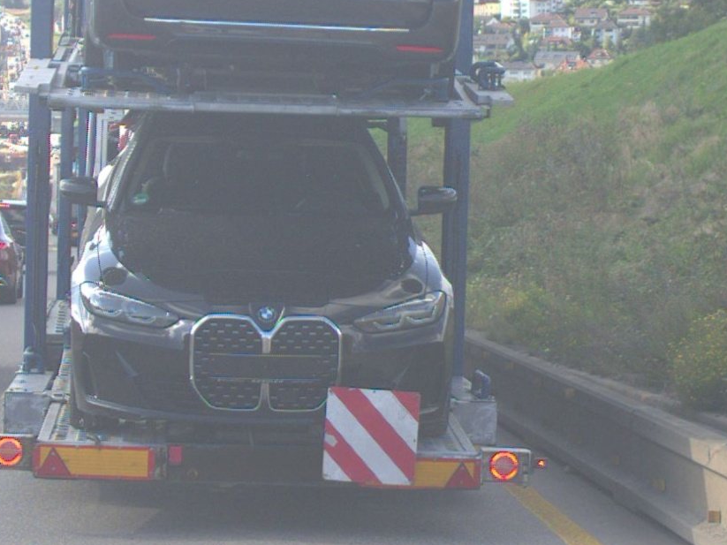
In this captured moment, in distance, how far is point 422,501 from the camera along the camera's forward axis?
44.7 feet

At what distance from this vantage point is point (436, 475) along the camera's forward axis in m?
13.5

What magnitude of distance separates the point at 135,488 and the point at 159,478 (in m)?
0.12

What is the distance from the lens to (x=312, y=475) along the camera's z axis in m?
13.8

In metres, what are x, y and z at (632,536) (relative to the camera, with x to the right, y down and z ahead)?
(1.28, 1.25, 14.51)

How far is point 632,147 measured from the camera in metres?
62.7

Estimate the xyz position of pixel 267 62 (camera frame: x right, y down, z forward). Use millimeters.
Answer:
(-455, -983, 14246)

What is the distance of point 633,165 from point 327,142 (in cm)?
4279

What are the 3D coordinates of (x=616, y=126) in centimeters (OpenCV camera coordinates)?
(588, -337, 7088)

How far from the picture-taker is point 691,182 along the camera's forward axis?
55.0 m

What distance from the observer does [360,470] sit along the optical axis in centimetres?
1357

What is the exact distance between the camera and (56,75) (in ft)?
51.8

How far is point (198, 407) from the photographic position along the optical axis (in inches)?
543

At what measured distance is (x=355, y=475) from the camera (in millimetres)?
13345
